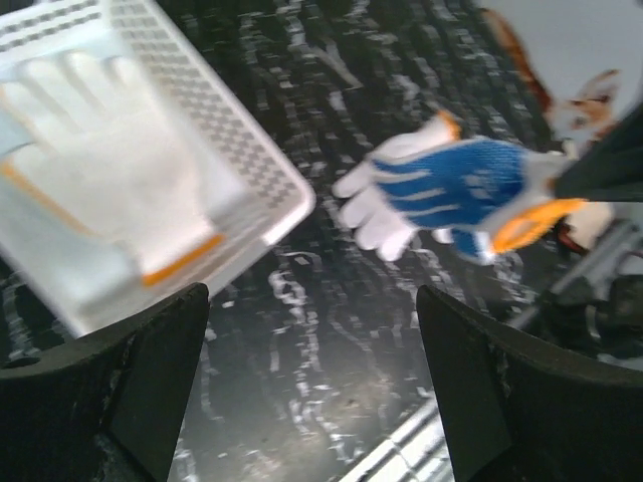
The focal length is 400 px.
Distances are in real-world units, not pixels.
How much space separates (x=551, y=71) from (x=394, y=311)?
1.855 ft

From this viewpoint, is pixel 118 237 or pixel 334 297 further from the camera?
pixel 334 297

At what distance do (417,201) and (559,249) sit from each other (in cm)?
39.9

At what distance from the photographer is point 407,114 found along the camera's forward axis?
54.0 centimetres

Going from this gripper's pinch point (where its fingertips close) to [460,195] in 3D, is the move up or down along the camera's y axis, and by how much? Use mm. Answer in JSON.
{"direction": "up", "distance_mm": 56}

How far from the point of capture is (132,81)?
38.5 centimetres

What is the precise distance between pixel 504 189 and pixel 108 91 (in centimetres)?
36.2

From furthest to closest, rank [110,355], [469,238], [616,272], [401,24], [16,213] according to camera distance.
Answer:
1. [616,272]
2. [401,24]
3. [16,213]
4. [469,238]
5. [110,355]

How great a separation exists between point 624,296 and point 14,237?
2.023ft

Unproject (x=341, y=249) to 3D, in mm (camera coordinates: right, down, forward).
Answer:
(31, 6, 445)

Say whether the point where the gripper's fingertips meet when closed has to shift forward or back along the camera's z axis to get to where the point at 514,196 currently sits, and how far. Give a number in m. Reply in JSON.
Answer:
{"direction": "forward", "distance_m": 0.121}

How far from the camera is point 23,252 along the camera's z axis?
323mm

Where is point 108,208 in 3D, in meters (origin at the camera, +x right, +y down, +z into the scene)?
(-0.180, -0.032, 0.342)

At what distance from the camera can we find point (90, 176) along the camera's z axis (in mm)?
346

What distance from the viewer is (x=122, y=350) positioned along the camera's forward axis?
0.085 metres

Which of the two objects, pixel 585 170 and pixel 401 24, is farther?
pixel 401 24

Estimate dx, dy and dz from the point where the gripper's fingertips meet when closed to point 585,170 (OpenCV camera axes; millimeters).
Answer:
(166, -64, 88)

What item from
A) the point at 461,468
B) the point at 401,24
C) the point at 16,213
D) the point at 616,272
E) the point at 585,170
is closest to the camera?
the point at 461,468

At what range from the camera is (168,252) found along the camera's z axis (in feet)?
1.141

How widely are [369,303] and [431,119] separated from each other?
0.945 ft

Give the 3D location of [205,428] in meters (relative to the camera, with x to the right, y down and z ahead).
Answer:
(-0.096, 0.163, 0.346)

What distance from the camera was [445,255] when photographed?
1.644 ft

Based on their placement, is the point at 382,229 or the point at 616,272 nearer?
the point at 382,229

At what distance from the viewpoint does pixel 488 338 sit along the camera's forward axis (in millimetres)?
91

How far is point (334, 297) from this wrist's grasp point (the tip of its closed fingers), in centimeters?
28.0

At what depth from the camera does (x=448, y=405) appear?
0.374 ft

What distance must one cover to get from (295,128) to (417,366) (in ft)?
1.012
